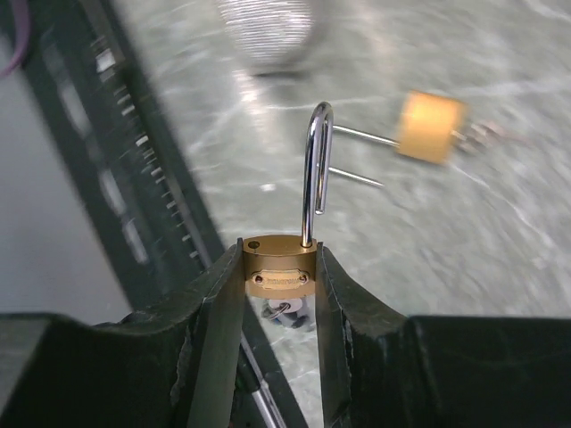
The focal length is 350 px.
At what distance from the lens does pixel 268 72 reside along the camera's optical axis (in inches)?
13.60

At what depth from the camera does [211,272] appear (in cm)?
11.1

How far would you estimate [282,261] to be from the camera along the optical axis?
13.6 cm

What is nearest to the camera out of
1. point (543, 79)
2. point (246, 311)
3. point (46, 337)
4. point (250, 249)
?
point (46, 337)

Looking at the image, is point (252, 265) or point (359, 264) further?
point (359, 264)

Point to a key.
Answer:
(287,310)

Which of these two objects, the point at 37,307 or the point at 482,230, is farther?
the point at 37,307

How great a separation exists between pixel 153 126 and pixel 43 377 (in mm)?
399

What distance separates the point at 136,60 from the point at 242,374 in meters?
0.378

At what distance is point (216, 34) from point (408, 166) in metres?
0.236

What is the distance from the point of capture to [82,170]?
41.9 centimetres

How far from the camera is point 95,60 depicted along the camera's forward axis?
0.398m

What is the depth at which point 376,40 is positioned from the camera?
12.74 inches

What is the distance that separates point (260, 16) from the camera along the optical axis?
0.331m

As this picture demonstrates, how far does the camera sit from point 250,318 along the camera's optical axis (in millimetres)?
397

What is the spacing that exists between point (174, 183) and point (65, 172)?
148 mm

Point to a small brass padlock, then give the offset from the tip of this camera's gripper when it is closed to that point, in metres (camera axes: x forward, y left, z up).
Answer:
(279, 269), offset (-0.011, 0.000, -0.004)

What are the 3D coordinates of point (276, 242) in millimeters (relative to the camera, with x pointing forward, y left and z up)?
(143, 6, -12)

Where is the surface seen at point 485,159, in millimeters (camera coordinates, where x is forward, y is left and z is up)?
(314, -175, 48)
